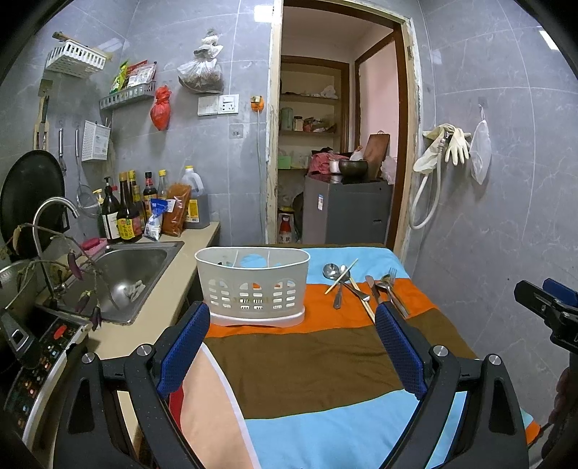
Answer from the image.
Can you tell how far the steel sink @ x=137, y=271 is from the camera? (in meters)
0.676 meters.
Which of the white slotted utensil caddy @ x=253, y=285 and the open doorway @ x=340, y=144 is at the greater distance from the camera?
The open doorway.
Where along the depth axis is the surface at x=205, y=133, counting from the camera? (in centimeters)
78.5 centimeters.
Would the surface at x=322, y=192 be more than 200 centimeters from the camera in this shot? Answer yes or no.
No.
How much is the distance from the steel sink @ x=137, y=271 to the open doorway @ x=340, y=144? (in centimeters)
208.2 centimeters.
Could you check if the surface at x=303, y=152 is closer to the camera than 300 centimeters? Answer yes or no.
Yes.
